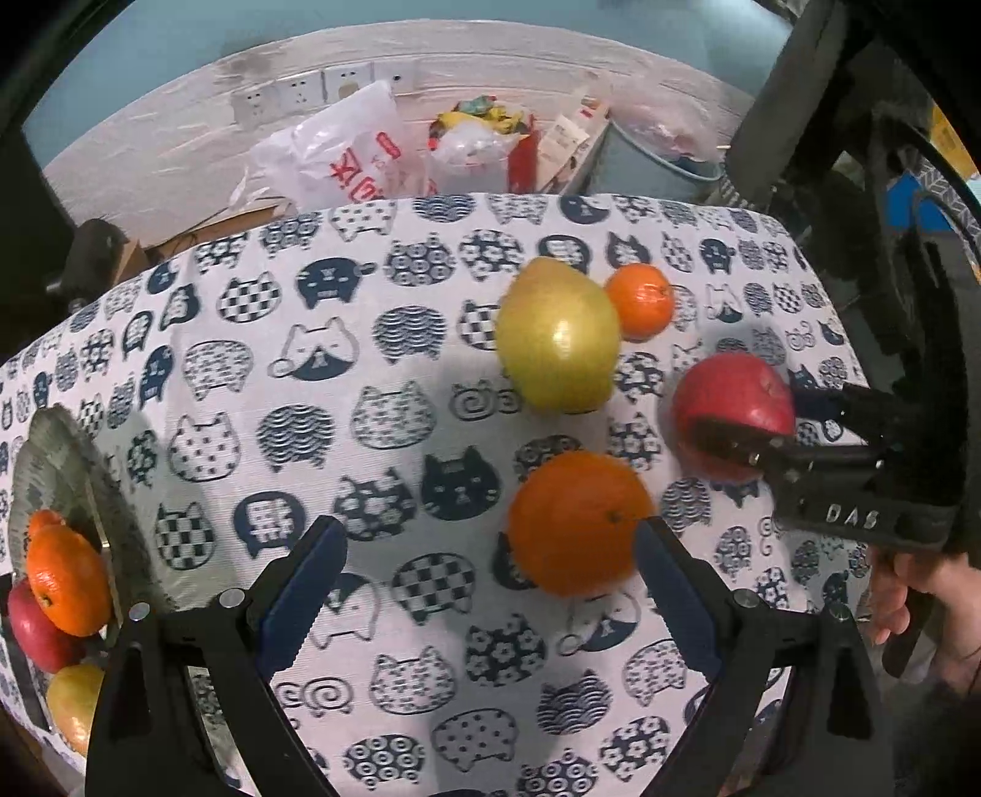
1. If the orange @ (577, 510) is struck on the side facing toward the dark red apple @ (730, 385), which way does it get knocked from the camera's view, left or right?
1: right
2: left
2
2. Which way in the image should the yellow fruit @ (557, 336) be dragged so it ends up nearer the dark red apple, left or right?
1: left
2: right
2
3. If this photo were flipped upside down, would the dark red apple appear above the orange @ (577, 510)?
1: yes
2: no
2
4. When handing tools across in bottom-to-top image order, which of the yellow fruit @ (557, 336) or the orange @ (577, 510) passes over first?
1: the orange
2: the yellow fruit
1
